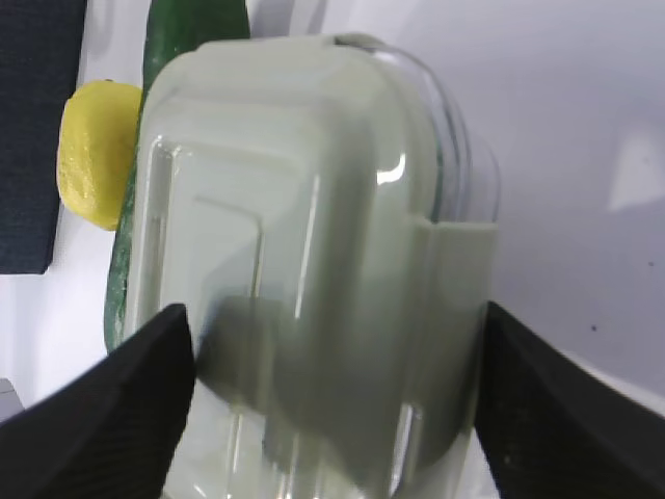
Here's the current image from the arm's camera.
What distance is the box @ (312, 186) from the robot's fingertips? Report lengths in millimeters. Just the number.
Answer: 45
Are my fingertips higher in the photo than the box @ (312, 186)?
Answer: no
